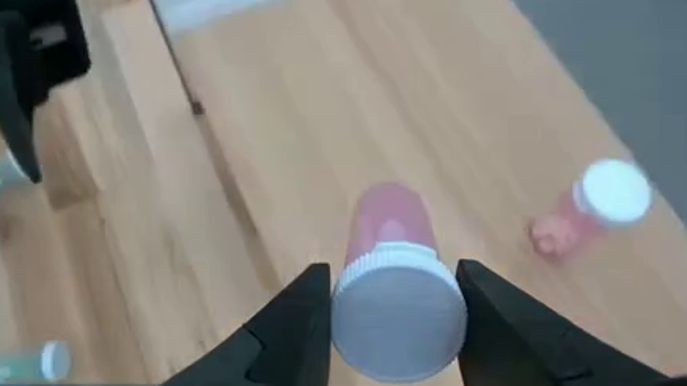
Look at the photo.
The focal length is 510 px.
I want to know how far the pink bottle near <390, 283> is from the camera. Spell it out. -> Four inches.
The pink bottle near <390, 283> from point <324, 43>, distance? Spell it out. -> Nine inches.
Depth of point <255, 63> from the viewer? Spell it out. -> Eleven inches.
Give me the depth of point <263, 156>. Spell it out. -> Ten inches.
Which has the larger depth value, point <645, 322> or point <324, 43>? -> Point <324, 43>.
